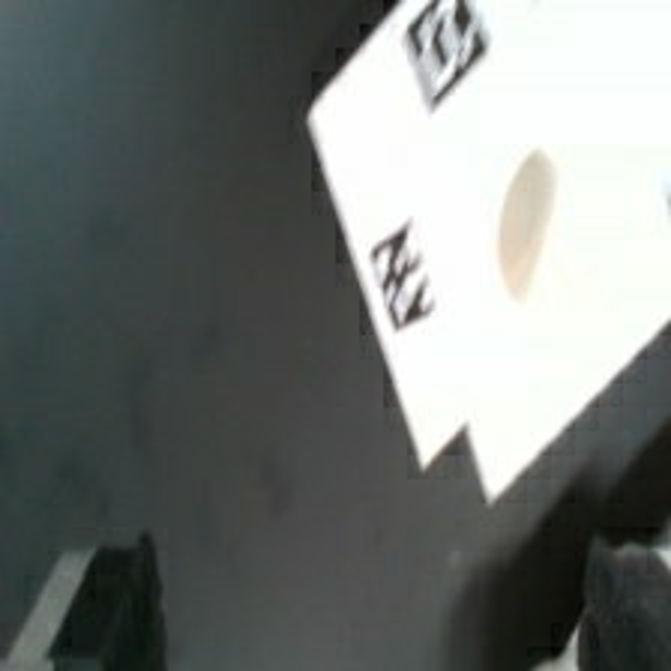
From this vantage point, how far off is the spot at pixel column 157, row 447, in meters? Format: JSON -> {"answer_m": 0.186}
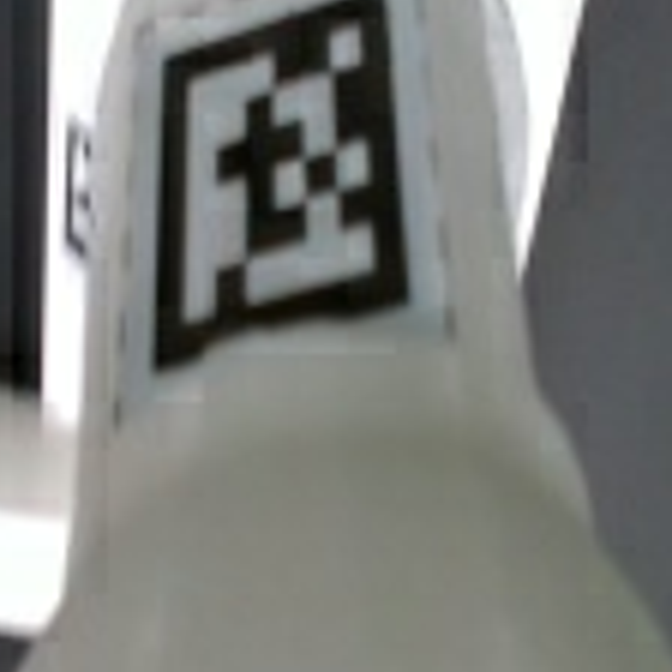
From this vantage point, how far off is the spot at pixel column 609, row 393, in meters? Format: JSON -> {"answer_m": 0.263}
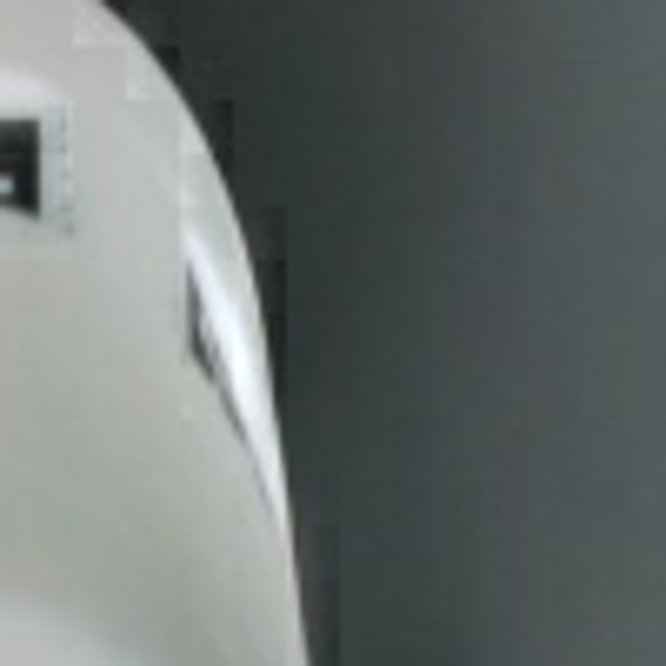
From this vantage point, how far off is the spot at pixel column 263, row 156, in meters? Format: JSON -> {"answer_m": 0.195}
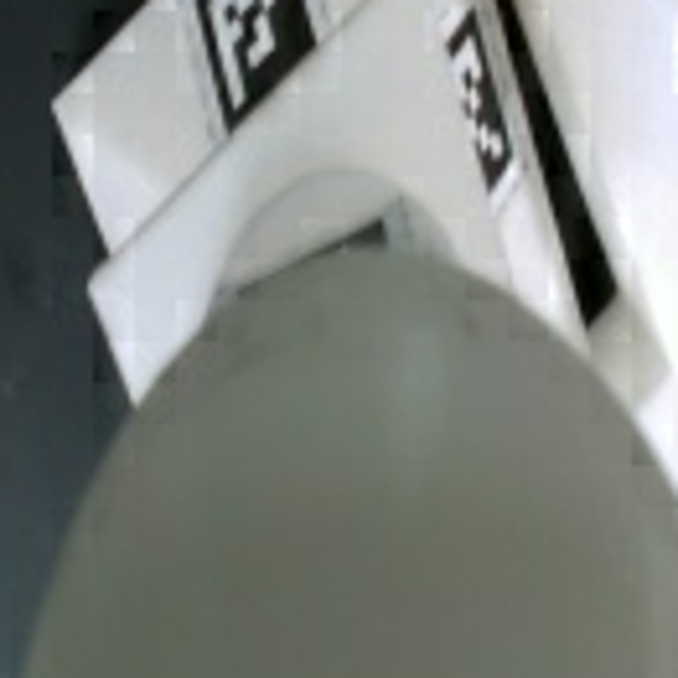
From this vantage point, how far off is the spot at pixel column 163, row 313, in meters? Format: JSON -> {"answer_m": 0.119}
